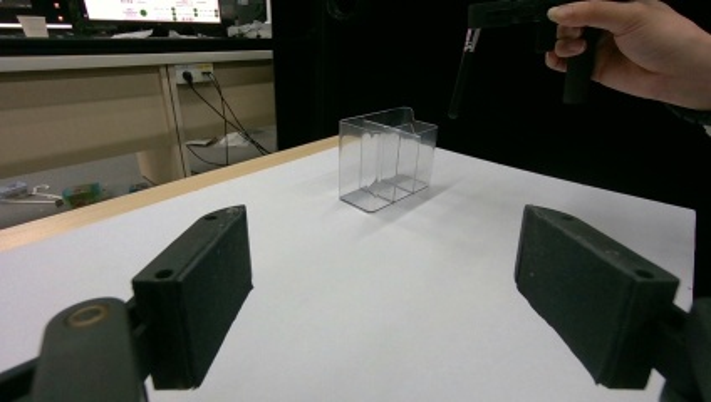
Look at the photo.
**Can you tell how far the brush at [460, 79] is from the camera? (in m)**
0.42 m

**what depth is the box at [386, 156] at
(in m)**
0.42 m

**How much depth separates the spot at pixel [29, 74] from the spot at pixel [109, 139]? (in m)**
0.24 m

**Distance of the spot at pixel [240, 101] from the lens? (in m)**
1.76 m

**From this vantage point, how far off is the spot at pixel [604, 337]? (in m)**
0.07 m

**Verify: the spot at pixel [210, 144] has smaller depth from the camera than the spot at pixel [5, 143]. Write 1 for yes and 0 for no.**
0

